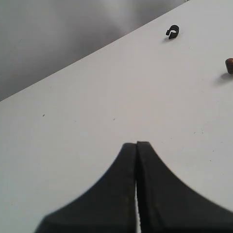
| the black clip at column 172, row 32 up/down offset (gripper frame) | up by 3.8 cm |
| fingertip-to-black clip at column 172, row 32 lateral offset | right by 8.4 cm |
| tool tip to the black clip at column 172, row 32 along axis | 44.0 cm |
